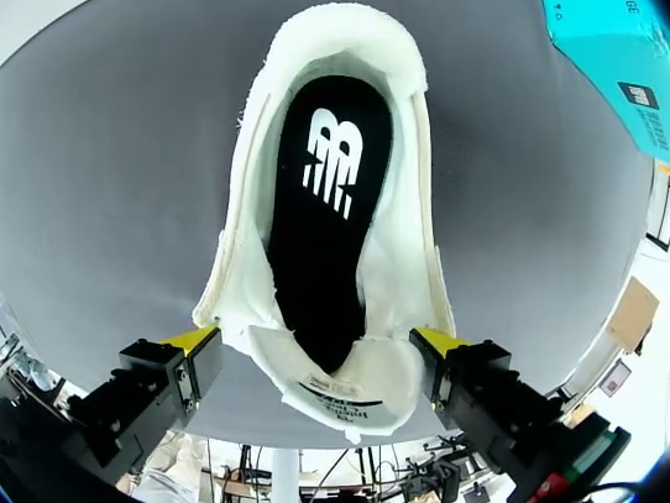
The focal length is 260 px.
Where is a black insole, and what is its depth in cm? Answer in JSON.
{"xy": [329, 216], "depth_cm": 14.7}
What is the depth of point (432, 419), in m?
0.344
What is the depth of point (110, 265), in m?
0.201
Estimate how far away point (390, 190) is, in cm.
13.0
